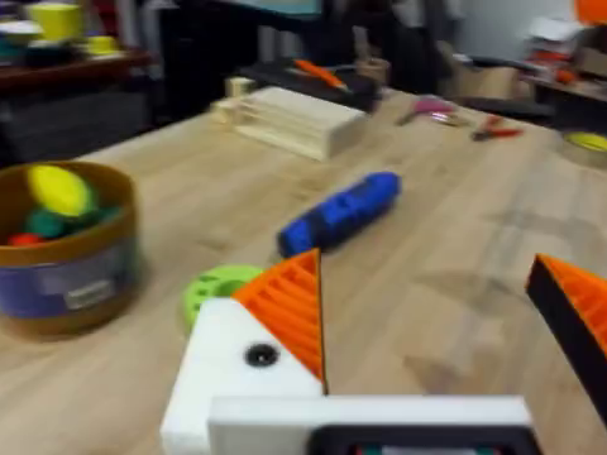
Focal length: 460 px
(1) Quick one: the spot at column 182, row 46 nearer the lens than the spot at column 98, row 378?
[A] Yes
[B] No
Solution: B
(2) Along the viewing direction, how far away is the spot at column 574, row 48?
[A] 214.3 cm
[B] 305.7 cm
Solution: A
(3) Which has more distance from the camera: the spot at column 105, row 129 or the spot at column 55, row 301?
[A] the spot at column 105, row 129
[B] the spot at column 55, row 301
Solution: A
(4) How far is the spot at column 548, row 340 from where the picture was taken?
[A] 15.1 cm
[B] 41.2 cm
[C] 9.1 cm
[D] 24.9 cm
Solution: B
